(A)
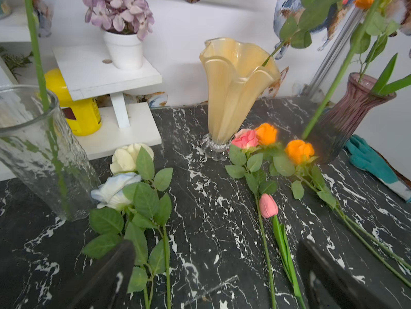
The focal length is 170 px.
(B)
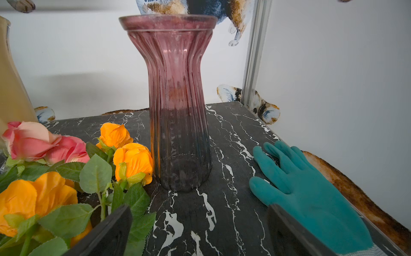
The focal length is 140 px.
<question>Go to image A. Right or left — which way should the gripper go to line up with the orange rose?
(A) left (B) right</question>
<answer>(B)</answer>
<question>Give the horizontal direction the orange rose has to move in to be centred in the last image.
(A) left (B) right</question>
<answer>(B)</answer>
